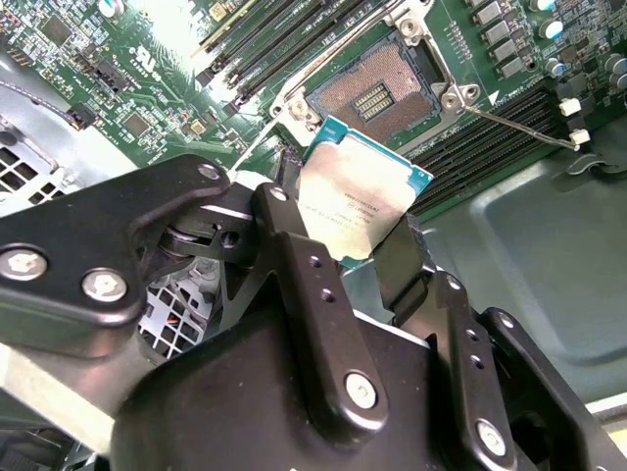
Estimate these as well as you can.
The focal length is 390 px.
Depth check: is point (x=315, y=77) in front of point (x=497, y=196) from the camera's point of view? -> Yes
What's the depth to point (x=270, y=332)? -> Around 7.3 cm
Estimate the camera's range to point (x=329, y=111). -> Around 22.0 cm
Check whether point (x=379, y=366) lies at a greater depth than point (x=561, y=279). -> No
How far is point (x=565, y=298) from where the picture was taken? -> Around 17.5 cm
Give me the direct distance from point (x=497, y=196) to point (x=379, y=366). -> Around 20.4 cm
